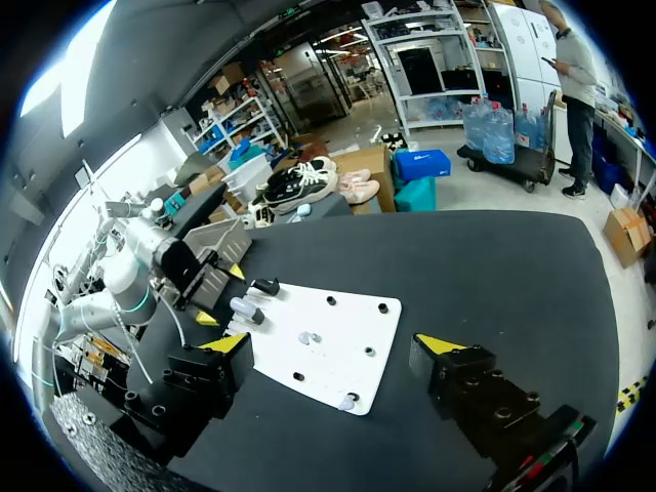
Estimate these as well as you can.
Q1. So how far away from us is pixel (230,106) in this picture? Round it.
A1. About 2.74m.

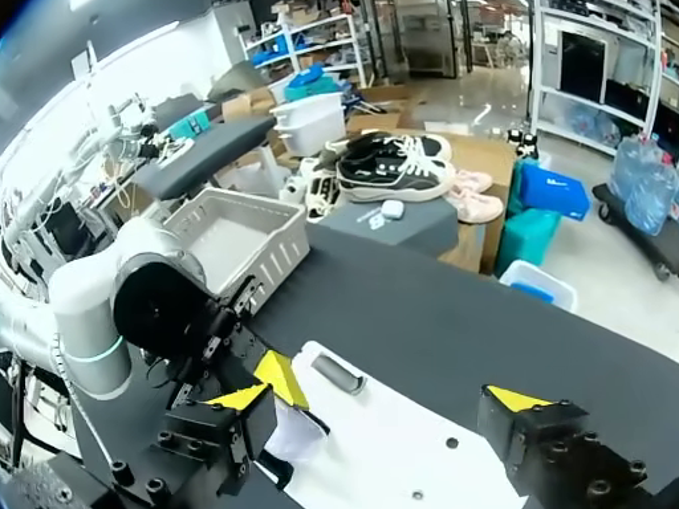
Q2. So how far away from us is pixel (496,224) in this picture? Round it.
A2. About 0.97m.

